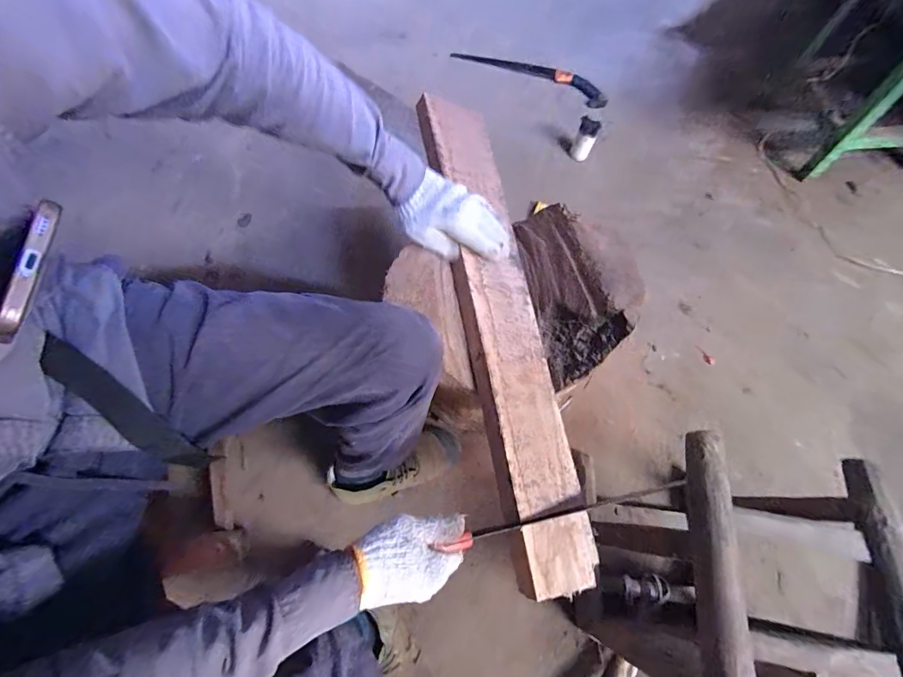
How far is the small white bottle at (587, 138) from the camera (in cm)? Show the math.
Endpoints: (593, 119), (575, 161)
True size ≈ 13.1 cm
Apparent size = sqrt((593 - 575)^2 + (161 - 119)^2) = 46 px
Focal length ≈ 390 px
Depth = focal length * true size / apparent size = 390 * 13.1 / 46 = 111.1 cm
